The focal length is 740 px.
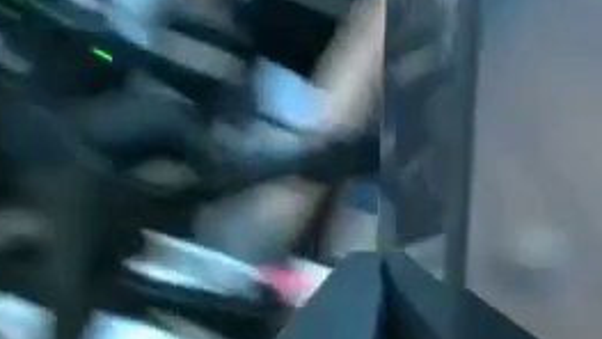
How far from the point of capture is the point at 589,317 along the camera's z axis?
0.362 metres

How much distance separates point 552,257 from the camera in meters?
0.396

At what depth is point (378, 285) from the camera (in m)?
0.093

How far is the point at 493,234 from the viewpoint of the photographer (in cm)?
44.7

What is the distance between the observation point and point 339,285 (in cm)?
9.3

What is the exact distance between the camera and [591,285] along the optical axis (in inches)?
14.38

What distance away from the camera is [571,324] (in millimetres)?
370

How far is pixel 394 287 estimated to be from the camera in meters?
0.093
